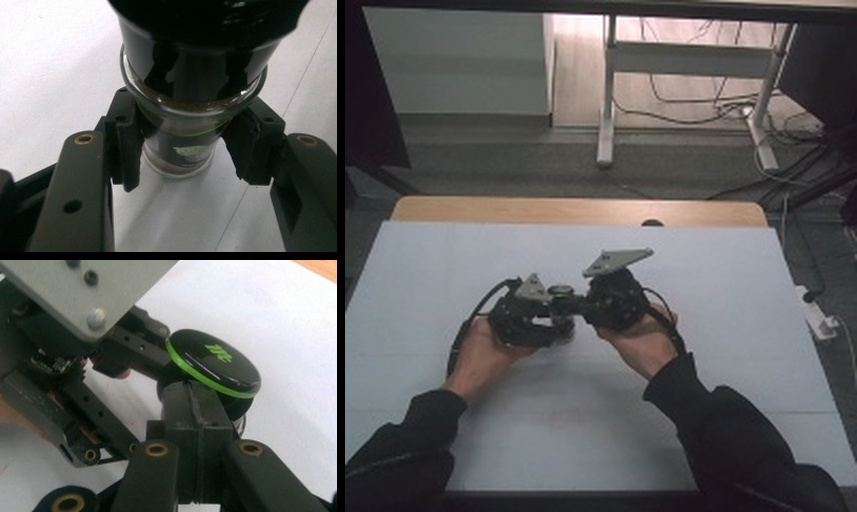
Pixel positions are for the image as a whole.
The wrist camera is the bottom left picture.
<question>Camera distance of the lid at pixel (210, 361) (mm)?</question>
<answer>Its depth is about 123 mm.</answer>
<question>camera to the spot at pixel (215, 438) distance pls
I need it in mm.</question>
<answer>I'd say 74 mm.</answer>
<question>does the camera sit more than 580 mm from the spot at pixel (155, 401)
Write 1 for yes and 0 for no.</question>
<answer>0</answer>
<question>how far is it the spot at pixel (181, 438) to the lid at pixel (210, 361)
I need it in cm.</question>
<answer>Close to 5.7 cm.</answer>
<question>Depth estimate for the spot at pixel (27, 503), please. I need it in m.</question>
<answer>About 0.194 m from the camera.</answer>
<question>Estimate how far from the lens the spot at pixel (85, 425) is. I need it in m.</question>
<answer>Close to 0.132 m.</answer>
